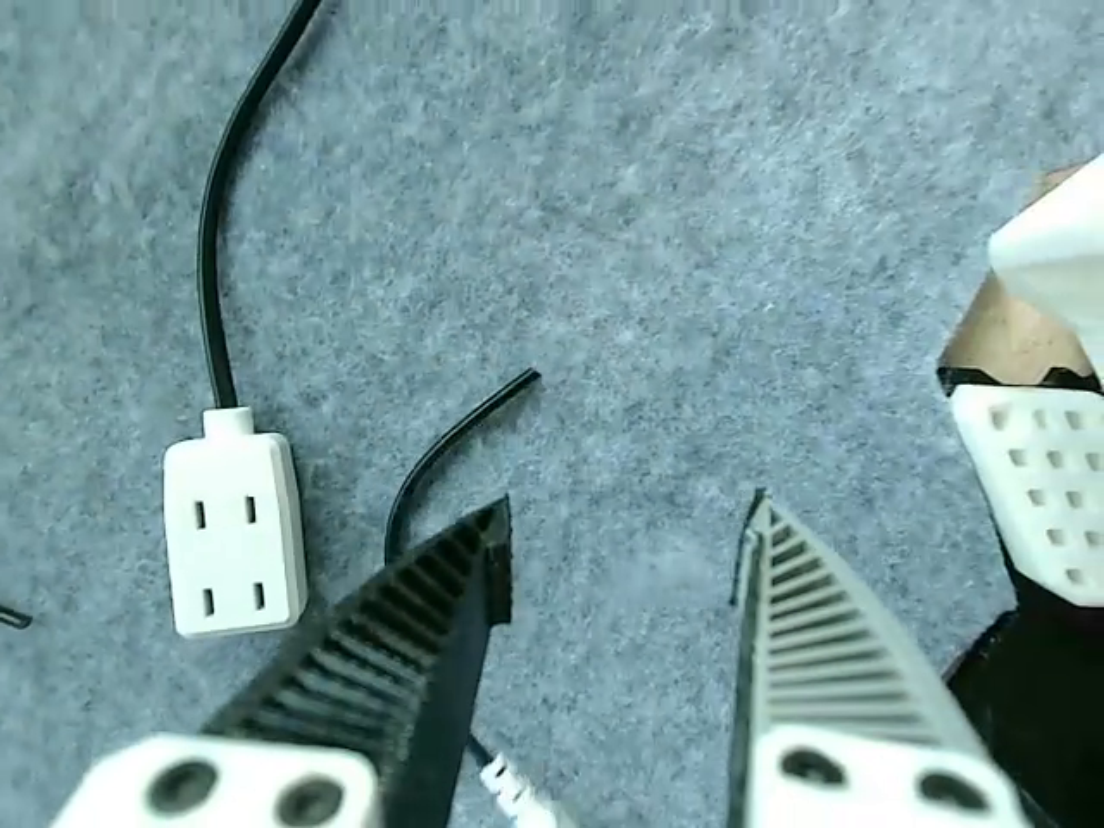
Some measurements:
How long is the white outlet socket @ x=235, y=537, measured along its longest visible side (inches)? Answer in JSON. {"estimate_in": 2.2}
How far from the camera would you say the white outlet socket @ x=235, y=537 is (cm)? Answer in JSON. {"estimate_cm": 19.3}
